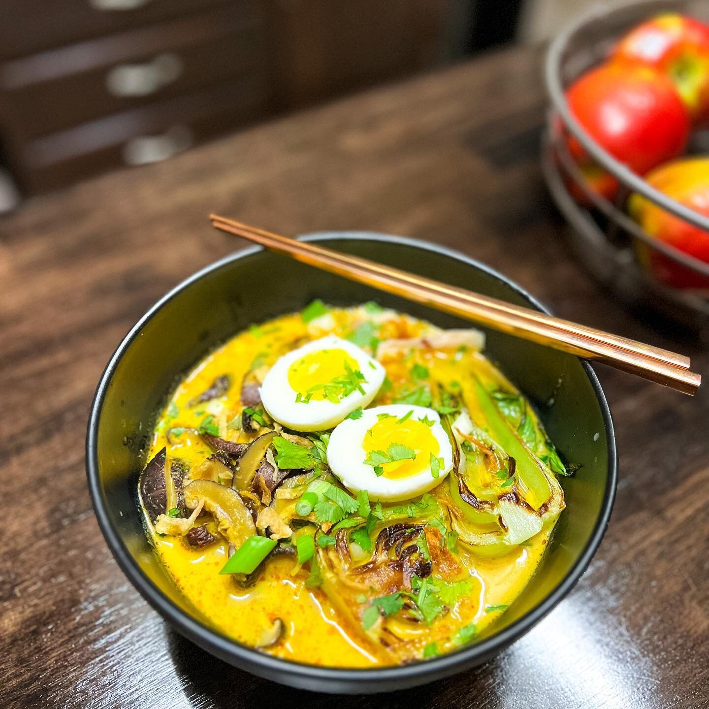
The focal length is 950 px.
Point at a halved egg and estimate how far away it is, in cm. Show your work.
Pixel: (391, 452)
Endpoints: (328, 457), (451, 448)
Apparent size = sqrt((451 - 328)^2 + (457 - 448)^2) = 123 px
Actual size: about 4.8 cm
Distance = focal length * actual size / apparent size = 950 * 4.8 / 123 = 37.1 cm
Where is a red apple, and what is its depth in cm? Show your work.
Pixel: (627, 119)
Endpoints: (611, 198), (629, 65)
Apparent size = sqrt((629 - 611)^2 + (198 - 65)^2) = 134 px
Actual size: about 7.2 cm
Distance = focal length * actual size / apparent size = 950 * 7.2 / 134 = 51.0 cm
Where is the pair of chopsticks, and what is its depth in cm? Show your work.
Pixel: (486, 310)
Endpoints: (209, 217), (698, 381)
Apparent size = sqrt((698 - 209)^2 + (381 - 217)^2) = 516 px
Actual size: about 20.6 cm
Distance = focal length * actual size / apparent size = 950 * 20.6 / 516 = 37.9 cm
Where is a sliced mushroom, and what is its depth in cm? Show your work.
Pixel: (154, 486)
Endpoints: (152, 521), (159, 451)
Apparent size = sqrt((159 - 152)^2 + (521 - 451)^2) = 70 px
Actual size: about 2.8 cm
Distance = focal length * actual size / apparent size = 950 * 2.8 / 70 = 38.0 cm
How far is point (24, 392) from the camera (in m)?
0.448
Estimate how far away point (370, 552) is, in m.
0.358
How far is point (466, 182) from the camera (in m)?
0.564
